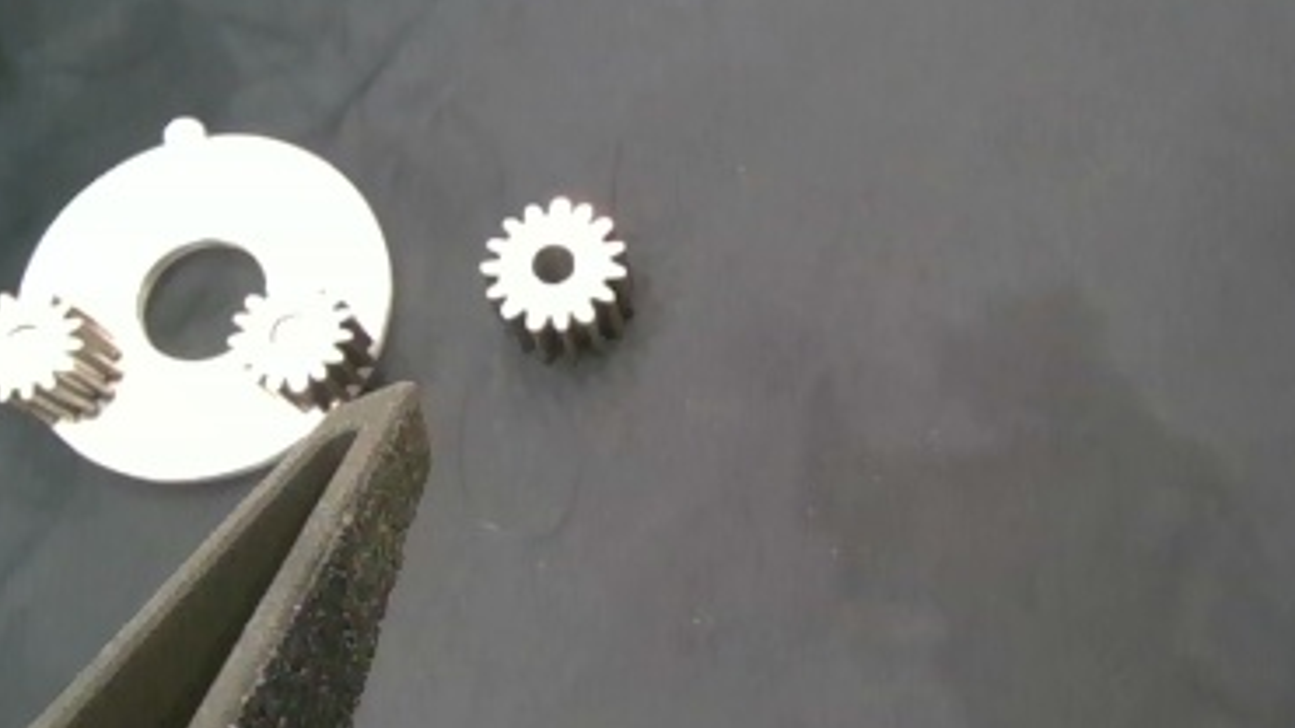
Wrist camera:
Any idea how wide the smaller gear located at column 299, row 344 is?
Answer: 4.6 cm
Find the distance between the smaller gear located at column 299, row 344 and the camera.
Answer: 38.4 cm
